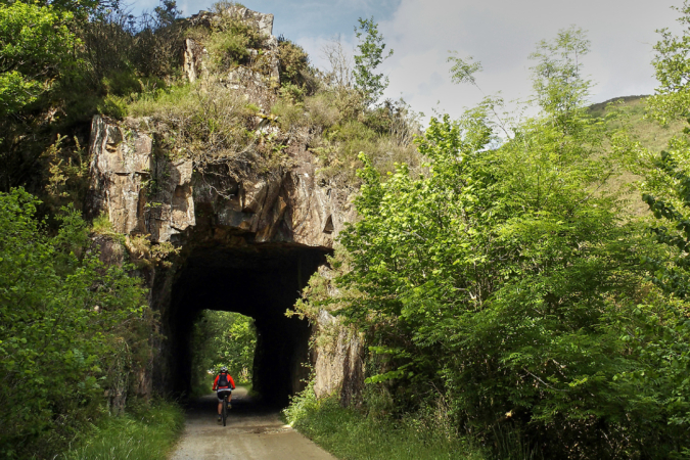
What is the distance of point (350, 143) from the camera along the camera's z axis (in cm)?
1630

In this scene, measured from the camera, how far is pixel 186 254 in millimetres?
14891

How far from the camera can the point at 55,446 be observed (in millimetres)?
6137

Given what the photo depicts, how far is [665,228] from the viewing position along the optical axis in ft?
13.3

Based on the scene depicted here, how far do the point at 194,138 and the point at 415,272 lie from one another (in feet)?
29.1

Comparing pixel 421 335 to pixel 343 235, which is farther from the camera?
pixel 343 235

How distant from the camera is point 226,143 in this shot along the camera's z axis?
14453 mm

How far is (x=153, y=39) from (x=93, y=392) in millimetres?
15250

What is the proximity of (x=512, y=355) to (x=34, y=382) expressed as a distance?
19.3 ft

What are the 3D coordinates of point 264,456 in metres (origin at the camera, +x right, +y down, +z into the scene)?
(-1.49, 4.17, 8.52)

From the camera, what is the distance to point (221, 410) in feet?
44.1

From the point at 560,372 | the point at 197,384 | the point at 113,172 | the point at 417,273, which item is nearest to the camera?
the point at 560,372

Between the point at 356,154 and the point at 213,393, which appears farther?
the point at 213,393

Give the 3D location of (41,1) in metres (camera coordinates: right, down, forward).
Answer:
(-9.24, -6.96, 14.06)

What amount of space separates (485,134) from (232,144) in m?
8.22

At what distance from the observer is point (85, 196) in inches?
499

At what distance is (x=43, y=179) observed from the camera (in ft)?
42.5

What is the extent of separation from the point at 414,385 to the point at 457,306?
10.2 ft

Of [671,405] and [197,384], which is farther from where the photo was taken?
[197,384]

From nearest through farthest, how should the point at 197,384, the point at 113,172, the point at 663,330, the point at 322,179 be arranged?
the point at 663,330 → the point at 113,172 → the point at 322,179 → the point at 197,384

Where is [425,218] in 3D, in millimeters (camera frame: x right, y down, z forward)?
(1404, -204, 8031)

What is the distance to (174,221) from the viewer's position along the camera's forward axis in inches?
523

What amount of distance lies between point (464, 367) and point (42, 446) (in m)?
6.57
